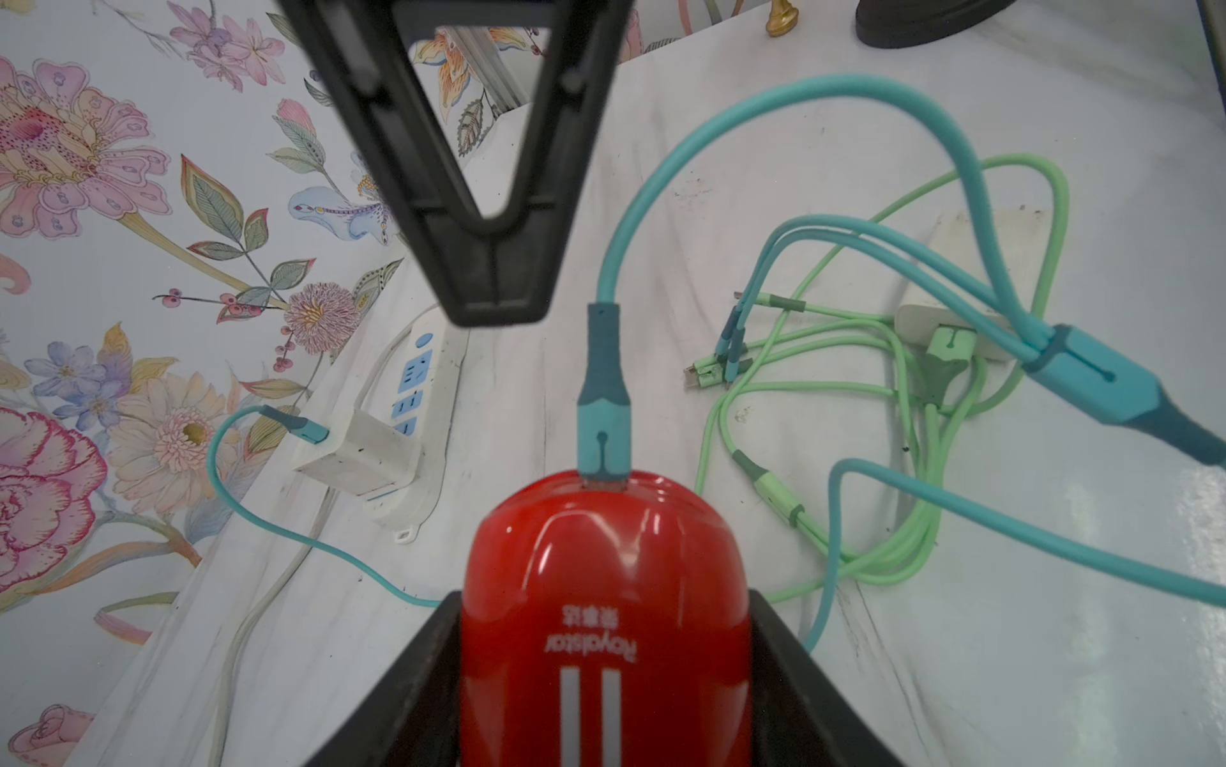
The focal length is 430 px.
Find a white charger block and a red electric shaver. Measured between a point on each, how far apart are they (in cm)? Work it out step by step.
White charger block: pixel (359, 445), depth: about 26.9 cm
Red electric shaver: pixel (606, 597), depth: about 6.5 cm
Gap across the image: about 15.6 cm
Depth gap = 26.9 - 6.5 = 20.4 cm
Total distance = sqrt(gap across the image^2 + depth gap^2) = sqrt(15.6^2 + 20.4^2) = 25.7 cm
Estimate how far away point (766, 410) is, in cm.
22.7
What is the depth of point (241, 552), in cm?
42.1
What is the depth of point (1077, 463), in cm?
15.7
